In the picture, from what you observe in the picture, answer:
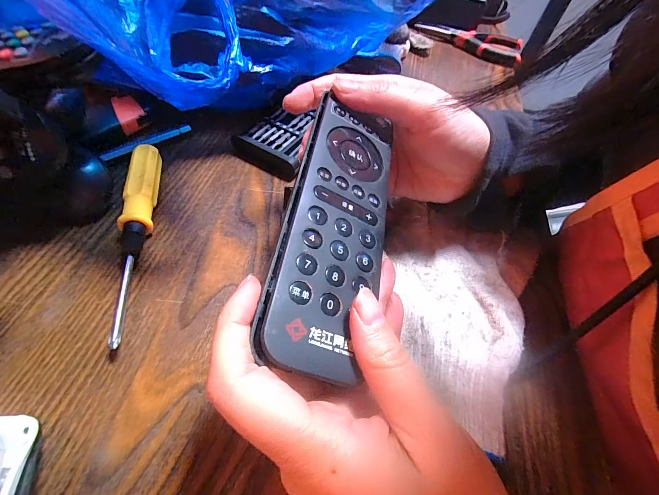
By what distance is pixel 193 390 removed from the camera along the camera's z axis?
16.8 cm

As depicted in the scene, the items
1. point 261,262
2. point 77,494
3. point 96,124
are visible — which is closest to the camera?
point 77,494

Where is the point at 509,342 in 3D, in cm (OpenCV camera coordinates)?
(10.3, 5.4, 18.4)

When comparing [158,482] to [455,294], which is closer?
[158,482]

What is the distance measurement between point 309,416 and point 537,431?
15.5cm

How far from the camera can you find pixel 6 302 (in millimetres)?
183

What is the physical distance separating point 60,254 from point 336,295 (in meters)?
0.191

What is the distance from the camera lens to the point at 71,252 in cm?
20.6

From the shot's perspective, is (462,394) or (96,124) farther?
(96,124)

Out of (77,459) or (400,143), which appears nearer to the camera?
(77,459)

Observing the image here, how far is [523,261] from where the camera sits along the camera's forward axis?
9.03 inches

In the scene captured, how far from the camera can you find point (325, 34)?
0.267 meters

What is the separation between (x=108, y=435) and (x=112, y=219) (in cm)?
13.5

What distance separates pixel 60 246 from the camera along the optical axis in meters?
0.207

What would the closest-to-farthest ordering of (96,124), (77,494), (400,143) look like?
1. (77,494)
2. (400,143)
3. (96,124)

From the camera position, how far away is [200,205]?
0.797 feet

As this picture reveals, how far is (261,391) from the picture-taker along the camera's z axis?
0.095 meters

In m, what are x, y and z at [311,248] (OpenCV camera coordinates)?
(-0.007, 0.001, 0.128)

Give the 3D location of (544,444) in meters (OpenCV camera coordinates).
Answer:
(0.115, 0.106, 0.172)

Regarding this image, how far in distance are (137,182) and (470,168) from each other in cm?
21.8

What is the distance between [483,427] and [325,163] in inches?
5.96

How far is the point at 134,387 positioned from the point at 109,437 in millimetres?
23

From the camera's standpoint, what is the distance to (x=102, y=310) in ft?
0.613
